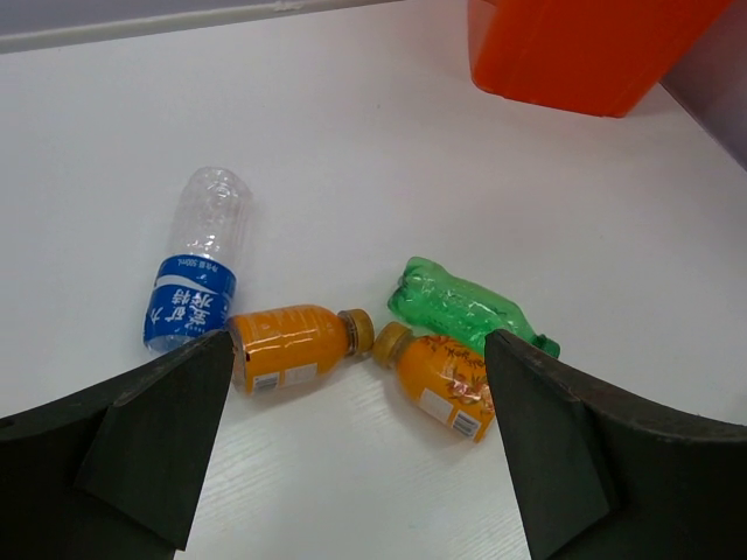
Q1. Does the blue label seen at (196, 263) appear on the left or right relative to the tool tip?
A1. The answer is left.

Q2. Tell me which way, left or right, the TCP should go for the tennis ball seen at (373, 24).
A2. I can't tell, because I don't see any tennis ball.

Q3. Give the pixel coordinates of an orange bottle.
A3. (286, 344)

